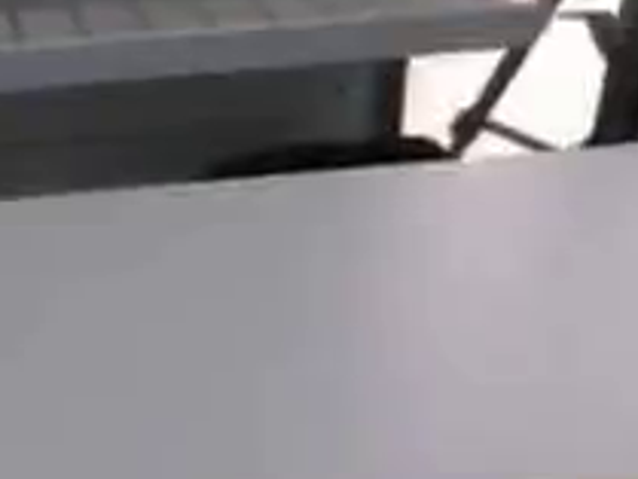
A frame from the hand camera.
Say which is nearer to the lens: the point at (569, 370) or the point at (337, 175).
The point at (569, 370).
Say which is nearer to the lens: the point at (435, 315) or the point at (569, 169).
The point at (435, 315).
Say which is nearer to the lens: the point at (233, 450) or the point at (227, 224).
The point at (233, 450).
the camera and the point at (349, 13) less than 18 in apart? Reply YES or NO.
NO.
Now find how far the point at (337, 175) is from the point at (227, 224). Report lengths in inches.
2.9 in.
